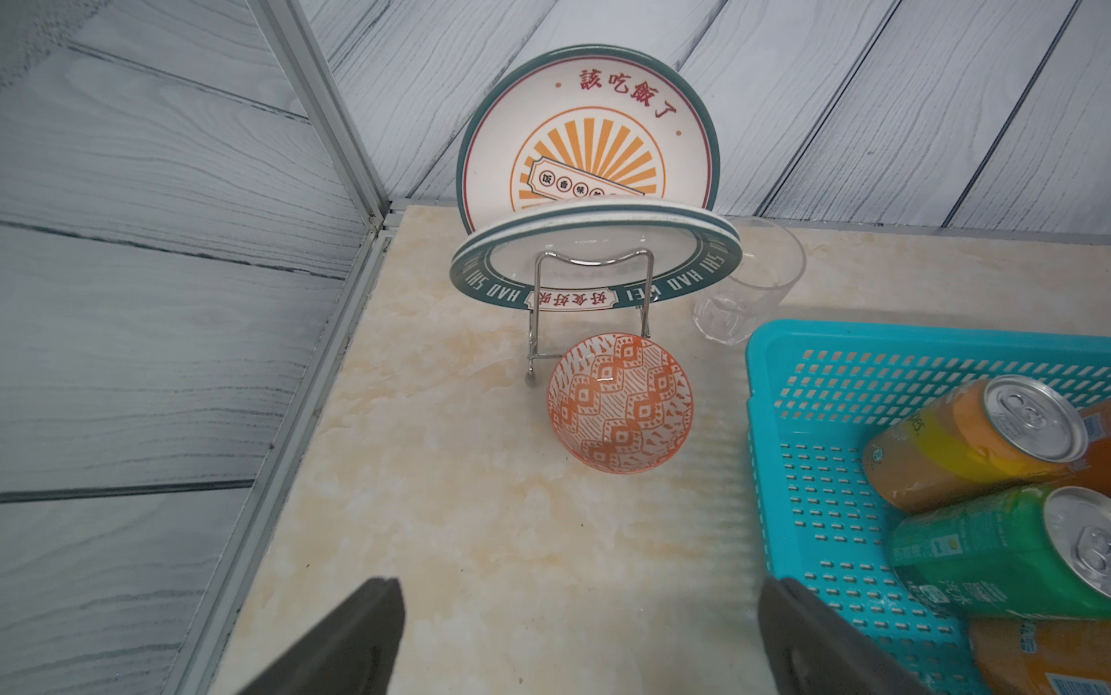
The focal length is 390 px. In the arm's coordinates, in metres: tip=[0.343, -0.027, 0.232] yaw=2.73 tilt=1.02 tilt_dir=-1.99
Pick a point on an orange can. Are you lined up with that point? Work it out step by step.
Orange can: pixel (997, 435)
Where the gripper would land, going straight down: (564, 613)
Offset right in the picture ≈ 0.258 m
Offset up in the picture ≈ 0.083 m
Picture right, in the arm's axes = (cos(yaw), sin(yaw)) = (cos(2.73), sin(2.73)) = (-0.916, 0.400)
Picture up, in the arm's axes = (-sin(yaw), cos(yaw)) = (-0.400, -0.916)
Move = offset right × picture right + offset up × picture up = 0.258 × (-0.916, 0.400) + 0.083 × (-0.400, -0.916) = (-0.270, 0.027) m
Target = tip + move = (0.343, -0.027) + (-0.270, 0.027) = (0.073, 0.000) m
Distance to move = √((-0.270)² + 0.027²) = 0.271 m
Lined up (within 0.02 m)? 0.271 ≥ 0.02, so no
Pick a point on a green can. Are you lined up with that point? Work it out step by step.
Green can: pixel (1008, 553)
Where the gripper would land, going straight down: (564, 613)
Offset right in the picture ≈ 0.248 m
Offset up in the picture ≈ 0.024 m
Picture right, in the arm's axes = (cos(yaw), sin(yaw)) = (cos(2.73), sin(2.73)) = (-0.916, 0.400)
Picture up, in the arm's axes = (-sin(yaw), cos(yaw)) = (-0.400, -0.916)
Move = offset right × picture right + offset up × picture up = 0.248 × (-0.916, 0.400) + 0.024 × (-0.400, -0.916) = (-0.237, 0.077) m
Target = tip + move = (0.343, -0.027) + (-0.237, 0.077) = (0.106, 0.050) m
Distance to move = √((-0.237)² + 0.077²) = 0.249 m
Lined up (within 0.02 m)? 0.249 ≥ 0.02, so no
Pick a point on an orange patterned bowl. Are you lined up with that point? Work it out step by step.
Orange patterned bowl: pixel (619, 387)
Where the gripper would land, going straight down: (564, 613)
Offset right in the picture ≈ 0.050 m
Offset up in the picture ≈ 0.166 m
Picture right, in the arm's axes = (cos(yaw), sin(yaw)) = (cos(2.73), sin(2.73)) = (-0.916, 0.400)
Picture up, in the arm's axes = (-sin(yaw), cos(yaw)) = (-0.400, -0.916)
Move = offset right × picture right + offset up × picture up = 0.050 × (-0.916, 0.400) + 0.166 × (-0.400, -0.916) = (-0.112, -0.132) m
Target = tip + move = (0.343, -0.027) + (-0.112, -0.132) = (0.231, -0.159) m
Distance to move = √((-0.112)² + (-0.132)²) = 0.173 m
Lined up (within 0.02 m)? 0.173 ≥ 0.02, so no
